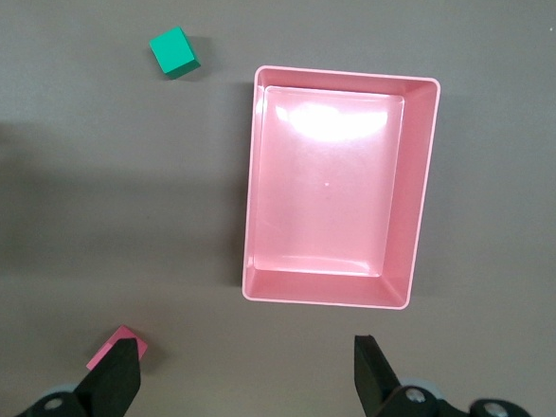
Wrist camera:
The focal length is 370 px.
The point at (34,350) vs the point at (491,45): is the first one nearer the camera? No
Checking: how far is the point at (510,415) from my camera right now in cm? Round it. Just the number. 9
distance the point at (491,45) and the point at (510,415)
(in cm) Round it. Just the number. 61
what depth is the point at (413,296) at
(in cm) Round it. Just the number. 63
